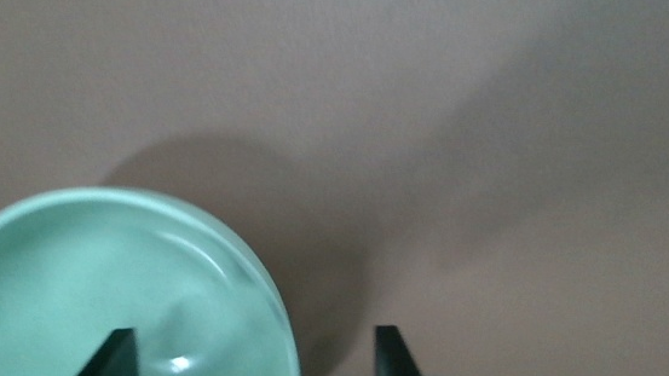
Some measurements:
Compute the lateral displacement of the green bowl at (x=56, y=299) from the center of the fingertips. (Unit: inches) For the green bowl at (x=56, y=299): 3.2 in left.
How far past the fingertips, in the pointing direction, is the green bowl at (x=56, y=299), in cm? Still 2.3 cm.
